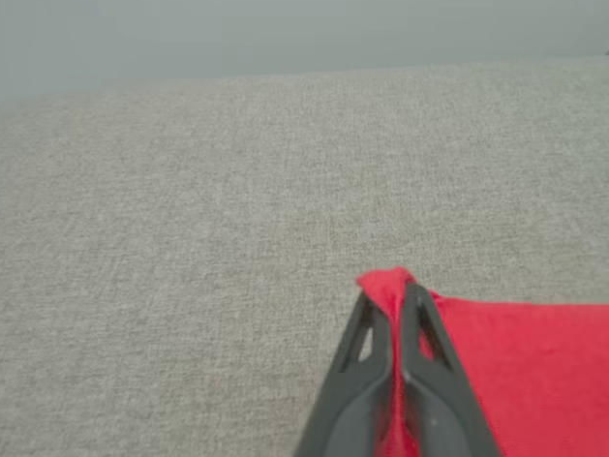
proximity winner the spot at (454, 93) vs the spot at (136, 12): the spot at (454, 93)
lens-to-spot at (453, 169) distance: 20.2 cm
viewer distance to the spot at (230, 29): 56.4 cm
